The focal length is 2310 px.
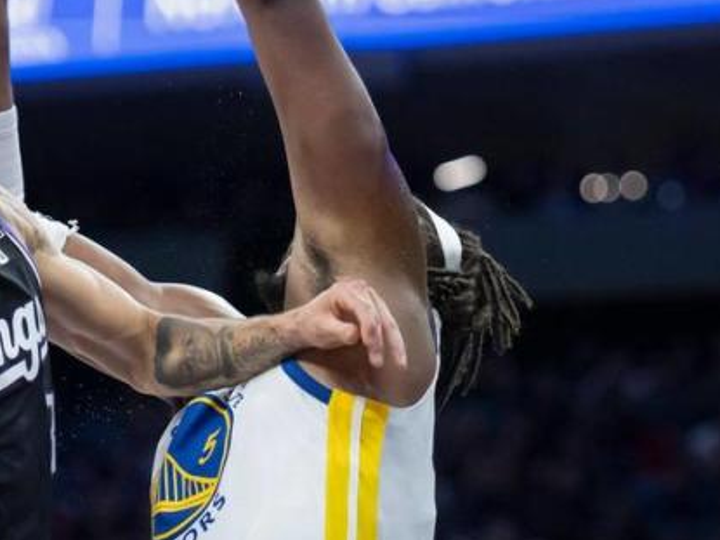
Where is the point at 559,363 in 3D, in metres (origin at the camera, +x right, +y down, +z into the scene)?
(1.51, 0.71, 17.51)

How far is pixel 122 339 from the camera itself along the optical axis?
4.37 meters

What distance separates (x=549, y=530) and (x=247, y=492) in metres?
9.89

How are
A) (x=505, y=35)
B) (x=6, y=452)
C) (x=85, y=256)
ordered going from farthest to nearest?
(x=505, y=35) > (x=85, y=256) > (x=6, y=452)

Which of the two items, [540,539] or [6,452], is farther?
[540,539]

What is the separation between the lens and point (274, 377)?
4154mm

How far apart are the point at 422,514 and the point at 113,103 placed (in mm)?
12491

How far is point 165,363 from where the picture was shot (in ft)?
14.0

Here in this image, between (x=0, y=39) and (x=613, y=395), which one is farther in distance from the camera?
(x=613, y=395)

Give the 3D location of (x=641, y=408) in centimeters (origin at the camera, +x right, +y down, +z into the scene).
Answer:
(186, 92, 1537)

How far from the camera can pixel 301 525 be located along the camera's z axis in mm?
3997

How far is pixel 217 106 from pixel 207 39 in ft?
8.25

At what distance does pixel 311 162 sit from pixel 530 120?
13800mm

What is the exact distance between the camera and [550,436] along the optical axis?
1520cm

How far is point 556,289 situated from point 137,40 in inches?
202

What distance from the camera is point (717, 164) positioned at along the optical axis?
60.5 ft

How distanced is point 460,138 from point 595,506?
5076mm

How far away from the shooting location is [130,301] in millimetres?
4415

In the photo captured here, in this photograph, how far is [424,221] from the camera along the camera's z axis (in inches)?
170

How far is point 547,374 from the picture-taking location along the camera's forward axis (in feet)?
54.9

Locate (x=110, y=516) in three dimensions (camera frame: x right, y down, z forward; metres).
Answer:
(-1.61, 1.58, 14.76)

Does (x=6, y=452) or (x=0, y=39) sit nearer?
(x=6, y=452)

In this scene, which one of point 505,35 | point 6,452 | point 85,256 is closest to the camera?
point 6,452
